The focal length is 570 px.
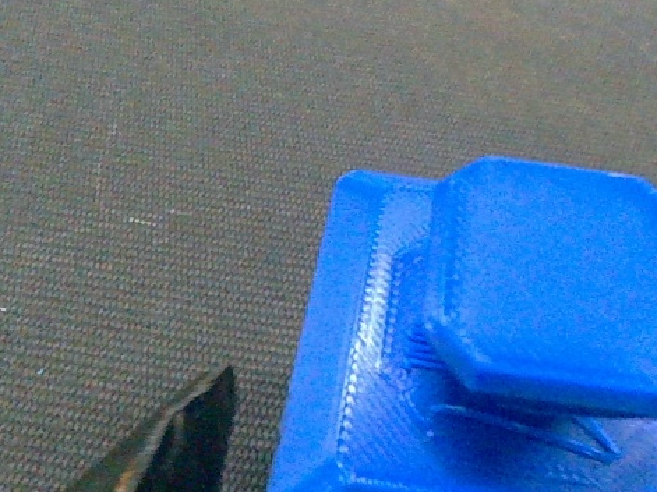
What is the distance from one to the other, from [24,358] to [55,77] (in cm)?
9.8

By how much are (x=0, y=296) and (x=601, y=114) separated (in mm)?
180

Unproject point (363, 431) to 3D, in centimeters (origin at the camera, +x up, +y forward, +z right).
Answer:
(-2.0, 6.1, 0.4)

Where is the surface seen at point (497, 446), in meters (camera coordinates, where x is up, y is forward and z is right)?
(-0.022, 0.059, 0.018)

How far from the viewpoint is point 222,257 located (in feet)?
0.482

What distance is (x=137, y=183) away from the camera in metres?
0.164

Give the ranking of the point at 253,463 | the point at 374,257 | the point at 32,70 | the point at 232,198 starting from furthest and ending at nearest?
1. the point at 32,70
2. the point at 232,198
3. the point at 253,463
4. the point at 374,257

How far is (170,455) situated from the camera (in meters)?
0.079

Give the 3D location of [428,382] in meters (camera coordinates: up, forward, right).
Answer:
(-0.016, 0.064, 0.012)

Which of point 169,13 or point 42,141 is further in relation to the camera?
point 169,13

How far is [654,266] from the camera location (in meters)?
0.057

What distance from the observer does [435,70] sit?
0.634ft

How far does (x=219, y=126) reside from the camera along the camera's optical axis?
0.584 feet

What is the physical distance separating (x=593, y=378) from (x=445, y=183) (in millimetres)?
27

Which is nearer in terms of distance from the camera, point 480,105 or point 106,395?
point 106,395

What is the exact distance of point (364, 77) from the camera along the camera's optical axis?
0.626ft

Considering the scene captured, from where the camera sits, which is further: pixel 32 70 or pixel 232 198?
pixel 32 70

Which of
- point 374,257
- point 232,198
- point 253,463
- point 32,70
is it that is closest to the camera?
point 374,257

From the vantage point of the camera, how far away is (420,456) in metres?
0.060

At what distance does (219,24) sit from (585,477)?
195mm

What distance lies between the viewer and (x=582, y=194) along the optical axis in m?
0.064

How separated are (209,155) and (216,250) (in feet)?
0.117

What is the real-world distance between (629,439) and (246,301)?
0.095 m
